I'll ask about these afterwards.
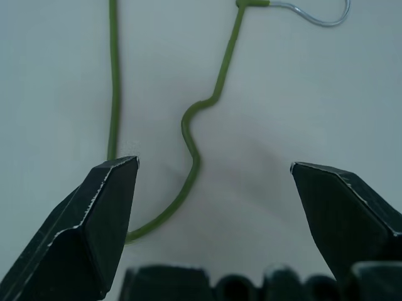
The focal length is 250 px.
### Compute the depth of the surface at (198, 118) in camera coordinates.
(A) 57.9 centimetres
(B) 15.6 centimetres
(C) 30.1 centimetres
B

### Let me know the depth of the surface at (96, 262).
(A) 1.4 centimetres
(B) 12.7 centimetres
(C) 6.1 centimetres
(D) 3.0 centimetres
C

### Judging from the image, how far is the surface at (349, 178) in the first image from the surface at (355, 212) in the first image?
1.1 centimetres

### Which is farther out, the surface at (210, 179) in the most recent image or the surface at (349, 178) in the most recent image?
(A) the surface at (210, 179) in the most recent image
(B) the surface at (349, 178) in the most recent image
A

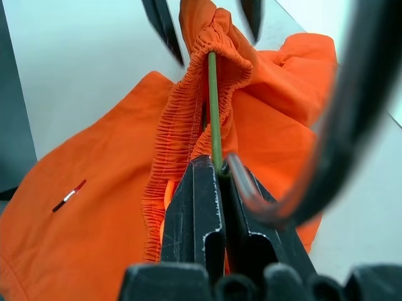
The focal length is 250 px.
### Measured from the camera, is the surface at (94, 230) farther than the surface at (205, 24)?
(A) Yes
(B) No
A

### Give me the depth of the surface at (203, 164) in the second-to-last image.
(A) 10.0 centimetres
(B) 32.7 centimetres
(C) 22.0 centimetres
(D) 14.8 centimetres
D

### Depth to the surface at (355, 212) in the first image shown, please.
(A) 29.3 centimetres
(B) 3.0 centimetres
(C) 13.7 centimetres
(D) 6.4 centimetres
D

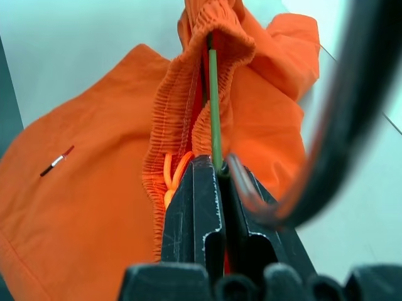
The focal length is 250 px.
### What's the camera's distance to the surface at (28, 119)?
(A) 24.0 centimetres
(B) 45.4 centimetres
A

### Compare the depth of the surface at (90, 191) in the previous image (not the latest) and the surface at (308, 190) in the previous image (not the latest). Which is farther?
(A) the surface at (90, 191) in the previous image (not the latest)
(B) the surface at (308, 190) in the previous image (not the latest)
A

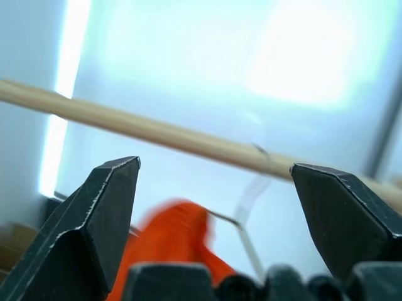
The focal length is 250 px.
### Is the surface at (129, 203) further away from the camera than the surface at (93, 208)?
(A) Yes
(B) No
A

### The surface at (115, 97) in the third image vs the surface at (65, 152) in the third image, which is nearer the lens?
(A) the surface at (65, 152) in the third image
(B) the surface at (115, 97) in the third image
A

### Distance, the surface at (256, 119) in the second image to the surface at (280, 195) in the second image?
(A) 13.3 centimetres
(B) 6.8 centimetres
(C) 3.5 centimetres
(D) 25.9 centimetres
B

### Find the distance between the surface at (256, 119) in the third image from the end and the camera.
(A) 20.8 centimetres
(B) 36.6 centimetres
A

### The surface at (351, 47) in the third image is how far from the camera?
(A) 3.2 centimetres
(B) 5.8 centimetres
B

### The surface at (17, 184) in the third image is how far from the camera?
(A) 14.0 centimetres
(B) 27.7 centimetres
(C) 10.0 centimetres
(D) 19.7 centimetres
D

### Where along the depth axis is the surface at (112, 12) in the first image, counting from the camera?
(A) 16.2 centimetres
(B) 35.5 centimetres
A

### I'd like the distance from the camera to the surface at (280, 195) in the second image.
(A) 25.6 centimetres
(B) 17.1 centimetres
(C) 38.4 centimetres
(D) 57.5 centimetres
B

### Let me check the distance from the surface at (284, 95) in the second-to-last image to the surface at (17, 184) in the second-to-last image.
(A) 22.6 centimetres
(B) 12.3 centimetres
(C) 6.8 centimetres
A

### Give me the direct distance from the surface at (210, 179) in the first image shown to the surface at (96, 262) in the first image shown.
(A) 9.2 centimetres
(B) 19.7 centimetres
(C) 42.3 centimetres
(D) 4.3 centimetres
A

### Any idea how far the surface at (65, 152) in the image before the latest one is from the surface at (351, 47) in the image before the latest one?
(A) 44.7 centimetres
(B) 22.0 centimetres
B

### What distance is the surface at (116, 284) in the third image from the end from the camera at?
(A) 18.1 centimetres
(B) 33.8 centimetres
A

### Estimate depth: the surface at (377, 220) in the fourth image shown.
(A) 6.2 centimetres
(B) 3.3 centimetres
A

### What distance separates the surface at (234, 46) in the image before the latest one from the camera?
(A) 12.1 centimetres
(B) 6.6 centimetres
A

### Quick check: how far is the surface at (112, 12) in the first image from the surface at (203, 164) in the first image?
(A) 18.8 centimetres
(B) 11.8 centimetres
B

